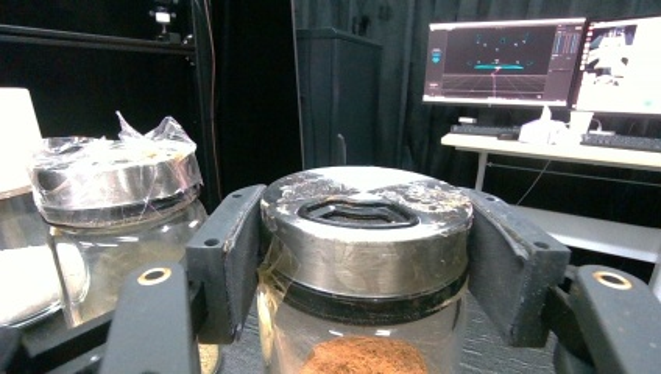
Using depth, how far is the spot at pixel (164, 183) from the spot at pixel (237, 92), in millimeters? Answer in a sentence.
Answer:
The direct distance between the spot at pixel (164, 183) and the spot at pixel (237, 92) works out to 1385 millimeters.
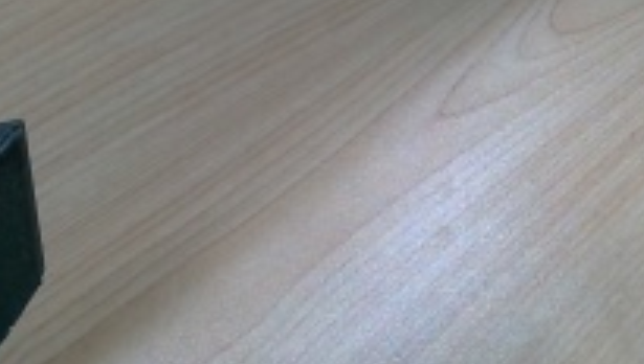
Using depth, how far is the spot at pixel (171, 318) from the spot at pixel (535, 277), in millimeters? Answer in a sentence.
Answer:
The direct distance between the spot at pixel (171, 318) and the spot at pixel (535, 277) works out to 73 millimeters.
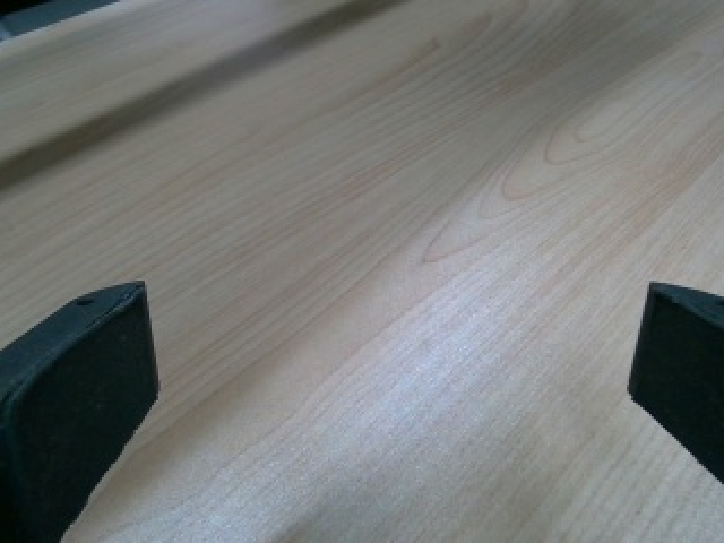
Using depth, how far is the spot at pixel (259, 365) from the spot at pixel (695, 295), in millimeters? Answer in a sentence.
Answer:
The direct distance between the spot at pixel (259, 365) and the spot at pixel (695, 295) works out to 110 millimeters.
